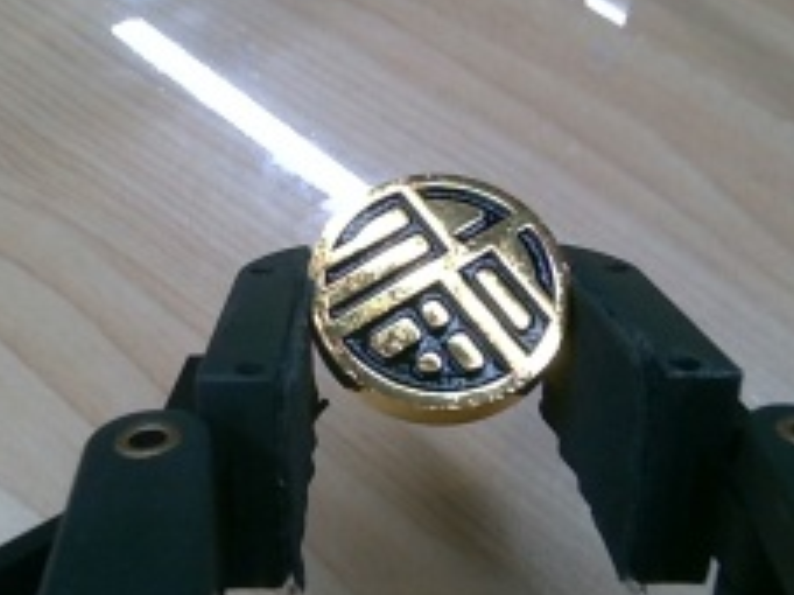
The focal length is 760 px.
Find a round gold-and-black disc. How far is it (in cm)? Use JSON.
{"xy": [438, 295], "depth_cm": 9.0}
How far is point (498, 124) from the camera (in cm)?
17.1
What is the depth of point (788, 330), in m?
0.145
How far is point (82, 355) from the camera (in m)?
0.147
